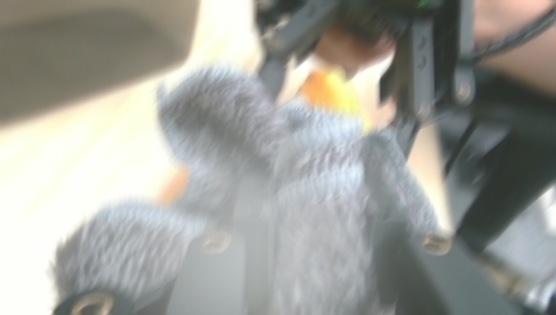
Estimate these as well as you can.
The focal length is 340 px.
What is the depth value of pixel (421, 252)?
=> 6.9 cm.
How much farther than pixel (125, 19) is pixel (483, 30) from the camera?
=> 4.6 cm.
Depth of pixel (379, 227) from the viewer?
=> 7.5 cm.
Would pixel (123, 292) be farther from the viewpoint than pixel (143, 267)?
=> No.
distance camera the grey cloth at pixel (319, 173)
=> 8.1 cm.
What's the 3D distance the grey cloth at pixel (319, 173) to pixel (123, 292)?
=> 4.8 cm.
